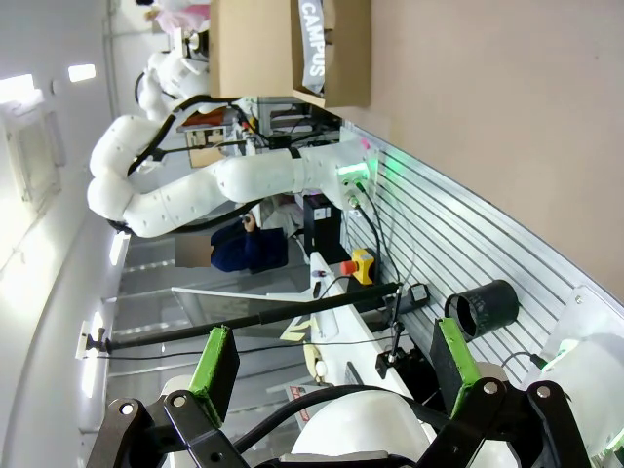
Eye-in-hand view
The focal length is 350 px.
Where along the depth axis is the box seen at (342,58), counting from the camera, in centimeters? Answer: Relative to the camera, the box seen at (342,58) sits at a depth of 53.1 centimeters.
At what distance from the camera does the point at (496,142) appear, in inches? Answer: The distance from the camera to the point at (496,142) is 13.1 inches.
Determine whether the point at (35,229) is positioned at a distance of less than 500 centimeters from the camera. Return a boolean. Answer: true
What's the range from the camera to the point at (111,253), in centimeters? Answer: In camera coordinates, the point at (111,253) has a depth of 403.2 centimeters.
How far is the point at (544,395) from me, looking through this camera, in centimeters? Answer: In camera coordinates, the point at (544,395) has a depth of 8.1 centimeters.
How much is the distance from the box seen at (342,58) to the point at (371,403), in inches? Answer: The distance from the box seen at (342,58) to the point at (371,403) is 20.0 inches.
